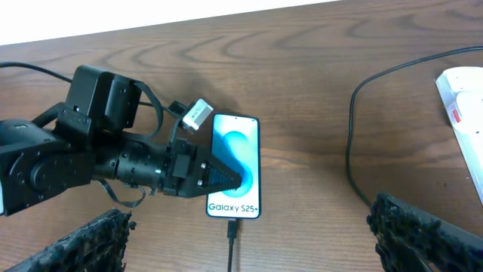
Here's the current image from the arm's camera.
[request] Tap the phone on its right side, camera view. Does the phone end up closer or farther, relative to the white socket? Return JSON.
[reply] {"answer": "farther"}
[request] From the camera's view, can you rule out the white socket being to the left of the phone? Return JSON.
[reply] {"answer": "yes"}
